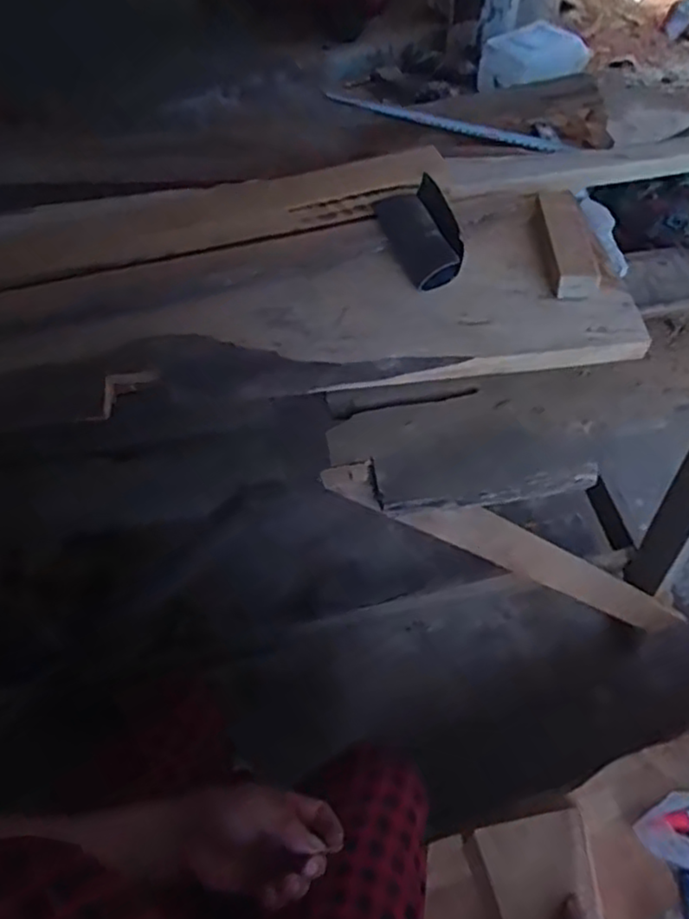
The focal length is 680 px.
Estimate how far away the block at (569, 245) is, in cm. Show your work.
Edges: (555, 191), (580, 299)
Actual size ≈ 9.7 cm
Apparent size = √((580 − 555)² + (299 − 191)²) = 111 px
Depth = focal length × actual size / apparent size = 680 × 9.7 / 111 = 59.4 cm
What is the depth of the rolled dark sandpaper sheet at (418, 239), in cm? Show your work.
Edges: (396, 194), (444, 286)
Actual size ≈ 9.1 cm
Apparent size = √((444 − 396)² + (286 − 194)²) = 104 px
Depth = focal length × actual size / apparent size = 680 × 9.1 / 104 = 59.5 cm
